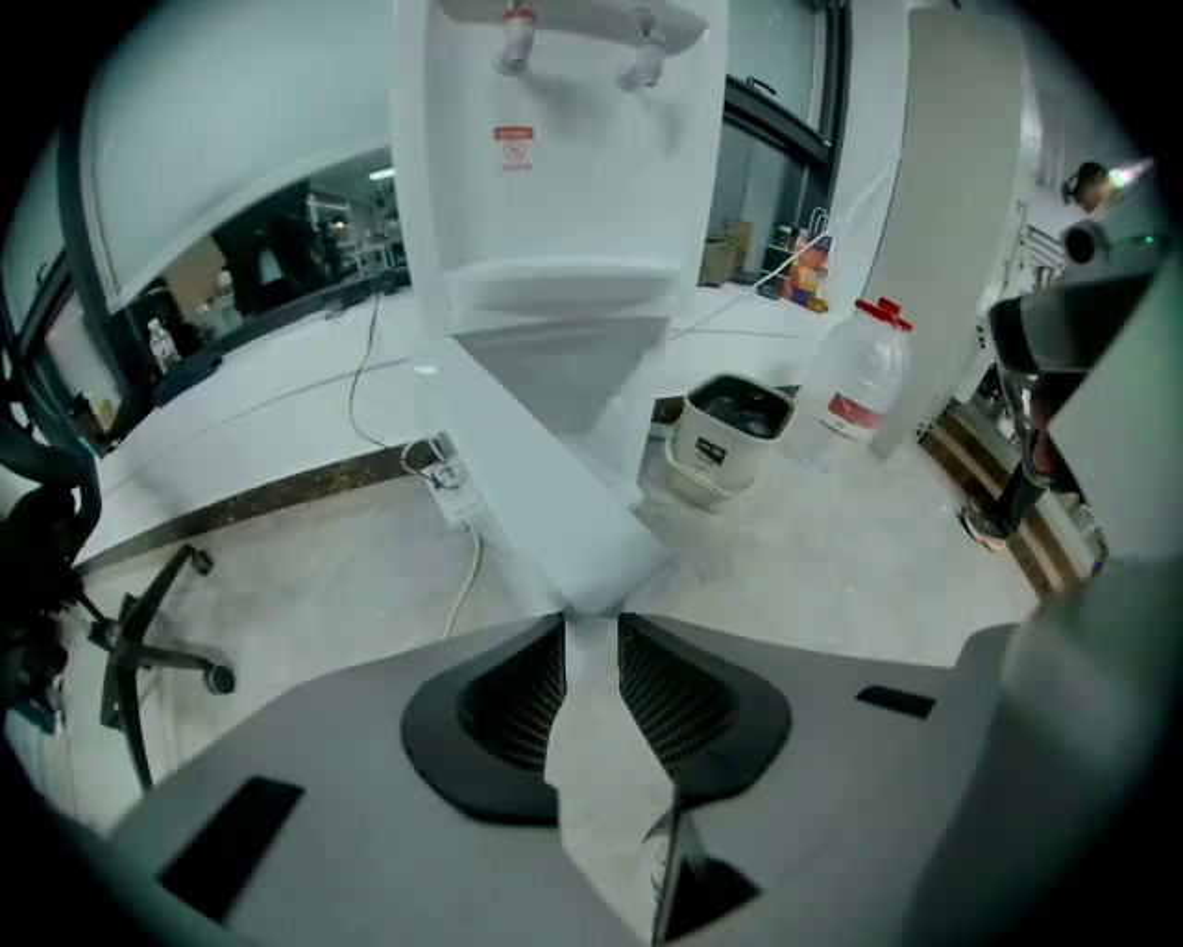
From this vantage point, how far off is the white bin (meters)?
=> 0.454 meters
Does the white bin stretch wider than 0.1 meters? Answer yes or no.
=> Yes
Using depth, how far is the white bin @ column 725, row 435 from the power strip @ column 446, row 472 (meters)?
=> 0.585 meters
